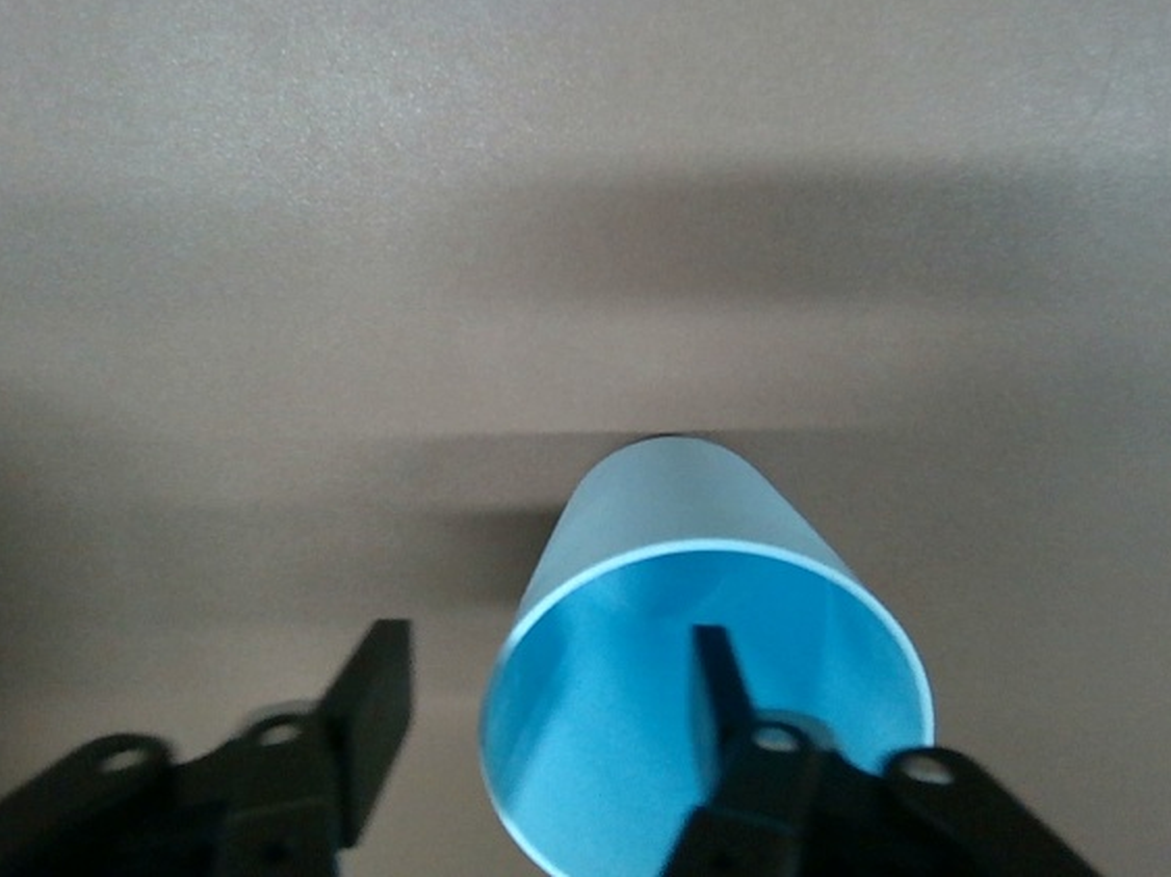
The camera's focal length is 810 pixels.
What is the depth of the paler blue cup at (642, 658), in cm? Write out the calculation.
Actual span ≈ 6.9 cm
Edge pixels: (482, 732), (845, 566)
Span in pixels = √((845 − 482)² + (732 − 566)²) = 399 px
Depth = focal length × actual span / span in pixels = 810 × 6.9 / 399 = 14.0 cm
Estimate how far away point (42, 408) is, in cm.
21.1
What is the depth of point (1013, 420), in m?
0.21
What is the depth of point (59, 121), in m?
0.19
